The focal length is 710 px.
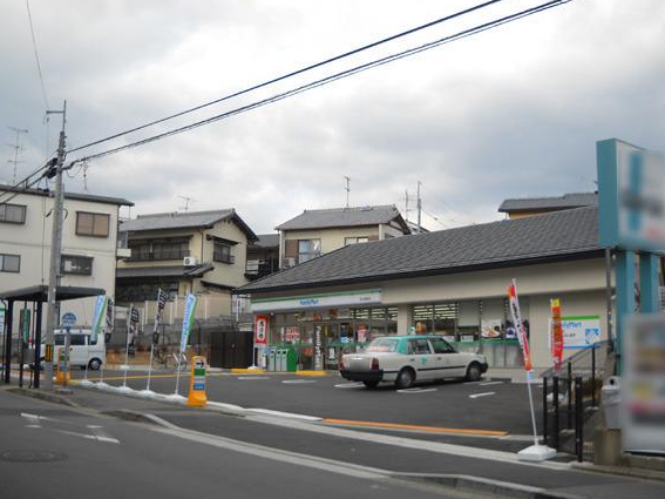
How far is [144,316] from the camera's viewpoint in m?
51.6

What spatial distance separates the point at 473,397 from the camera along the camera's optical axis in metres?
19.1

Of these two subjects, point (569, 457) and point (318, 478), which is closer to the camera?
point (318, 478)

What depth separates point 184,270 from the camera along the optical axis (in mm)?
51140

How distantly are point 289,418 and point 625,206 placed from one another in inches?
554

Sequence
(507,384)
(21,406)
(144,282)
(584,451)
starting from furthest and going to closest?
(144,282)
(507,384)
(21,406)
(584,451)

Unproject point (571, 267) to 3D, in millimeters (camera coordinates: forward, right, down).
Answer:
(23058, 7713, 568)

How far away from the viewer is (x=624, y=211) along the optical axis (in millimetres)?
3591

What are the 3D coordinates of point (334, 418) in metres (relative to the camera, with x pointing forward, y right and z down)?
(16.72, 0.05, 3.96)

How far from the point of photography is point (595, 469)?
32.9 feet

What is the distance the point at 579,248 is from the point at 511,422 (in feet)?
30.3

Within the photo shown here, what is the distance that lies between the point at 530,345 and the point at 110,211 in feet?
115

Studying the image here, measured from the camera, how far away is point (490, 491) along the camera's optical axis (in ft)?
28.9

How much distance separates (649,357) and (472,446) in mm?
10735

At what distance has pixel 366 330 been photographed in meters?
30.0

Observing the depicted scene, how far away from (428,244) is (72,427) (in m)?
20.5

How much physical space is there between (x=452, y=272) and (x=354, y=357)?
6492 mm

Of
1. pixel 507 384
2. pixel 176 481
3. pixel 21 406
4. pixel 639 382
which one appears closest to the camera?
pixel 639 382

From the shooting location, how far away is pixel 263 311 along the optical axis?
34.8 metres

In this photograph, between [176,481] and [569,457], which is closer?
[176,481]

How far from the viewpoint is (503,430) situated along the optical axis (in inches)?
563

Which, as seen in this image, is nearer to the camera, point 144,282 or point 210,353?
point 210,353

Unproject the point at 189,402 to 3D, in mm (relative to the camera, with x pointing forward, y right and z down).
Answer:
(18641, -3746, 3991)
